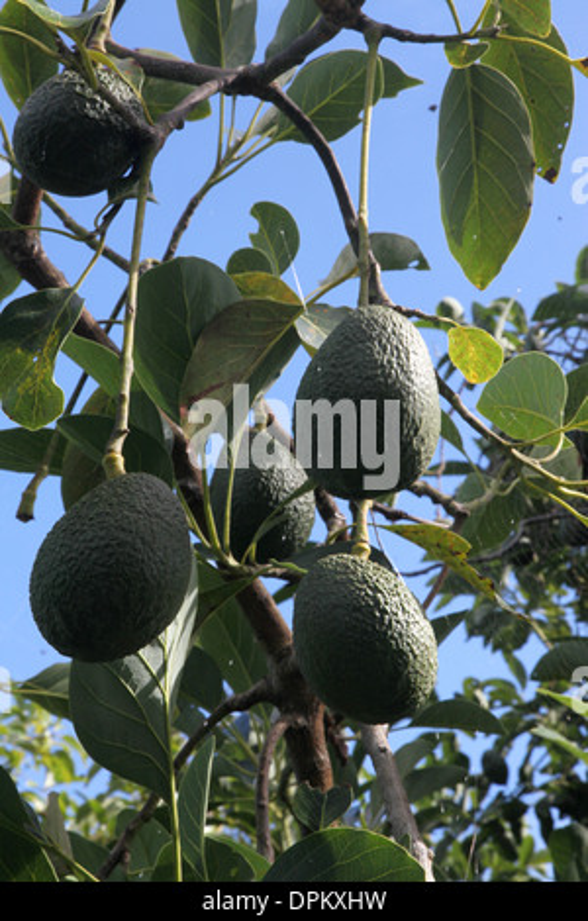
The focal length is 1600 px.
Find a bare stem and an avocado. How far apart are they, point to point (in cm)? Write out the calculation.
Bare stem: pixel (130, 328), depth ≈ 77.7 cm
Avocado: pixel (367, 406), depth ≈ 80.0 cm
Difference across the image ≈ 12.2 cm
Depth difference = 80.0 − 77.7 = 2.3 cm
Distance = √(difference across the image² + depth difference²) = √(12.2² + 2.3²) = 12.4 cm
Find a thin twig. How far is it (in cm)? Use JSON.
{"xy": [179, 763], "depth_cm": 103.0}
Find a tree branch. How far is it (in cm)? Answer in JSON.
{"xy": [394, 796], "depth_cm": 96.8}
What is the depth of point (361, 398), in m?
0.796
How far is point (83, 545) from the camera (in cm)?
76.3
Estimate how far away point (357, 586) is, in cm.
81.9
